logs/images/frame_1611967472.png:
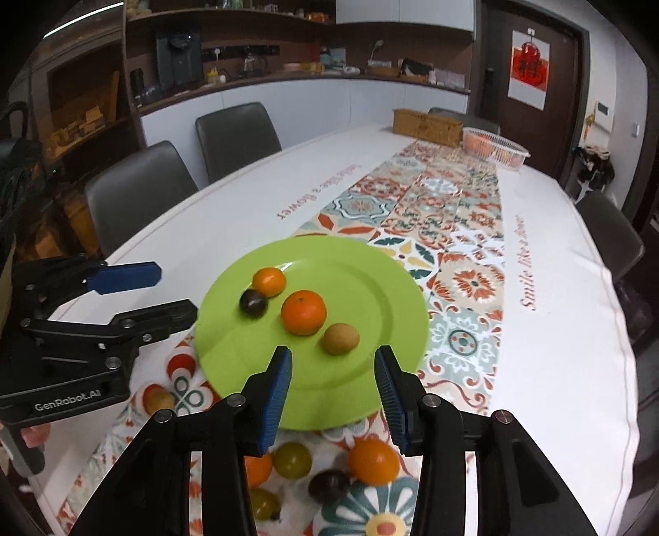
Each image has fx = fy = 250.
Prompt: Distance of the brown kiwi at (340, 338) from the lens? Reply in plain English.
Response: The estimated depth of the brown kiwi at (340, 338) from the camera is 200 millimetres.

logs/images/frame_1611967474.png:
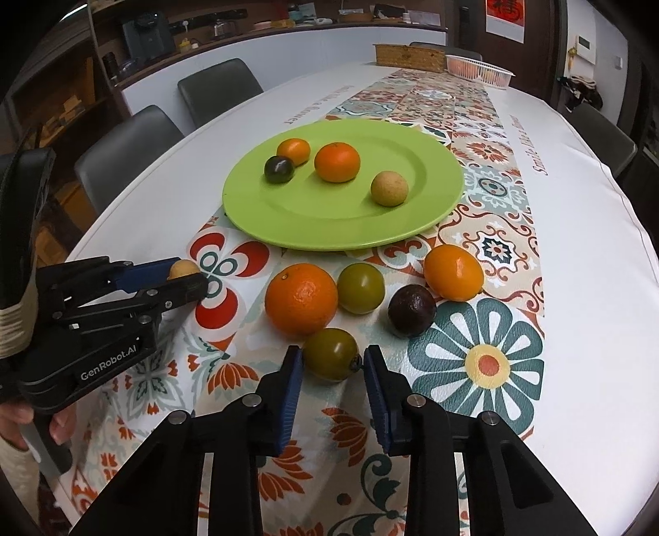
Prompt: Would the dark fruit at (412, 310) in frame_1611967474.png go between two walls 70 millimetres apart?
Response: yep

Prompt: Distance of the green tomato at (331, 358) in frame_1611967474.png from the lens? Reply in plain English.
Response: Looking through the camera, the green tomato at (331, 358) in frame_1611967474.png is about 110 millimetres away.

